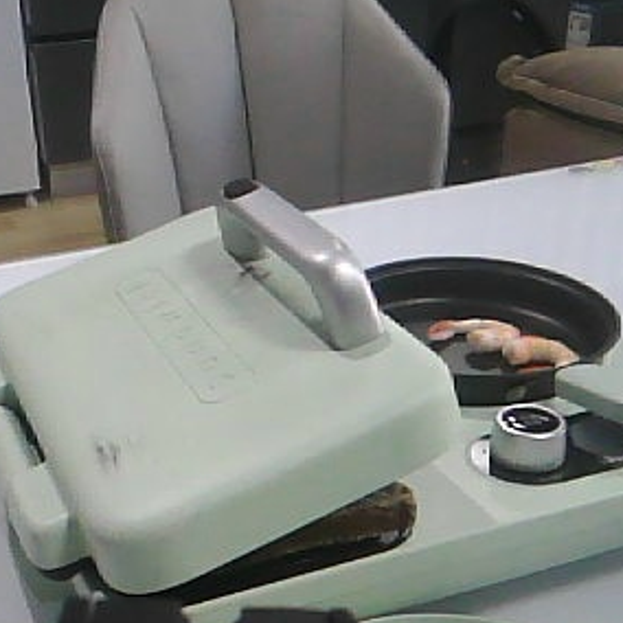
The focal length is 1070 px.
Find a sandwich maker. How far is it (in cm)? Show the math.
Location: (224, 428)
Endpoints: (313, 219), (418, 602)
Size in pixels = √((418 − 313)² + (602 − 219)²) = 397 px
True size ≈ 17.4 cm
Depth = focal length × true size ÷ size in pixels = 1070 × 17.4 ÷ 397 = 46.9 cm
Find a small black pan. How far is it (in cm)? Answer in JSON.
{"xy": [420, 292], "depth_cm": 67.7}
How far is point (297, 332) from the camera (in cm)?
47.8
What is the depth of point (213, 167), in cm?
143.8
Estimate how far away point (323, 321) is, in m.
0.460
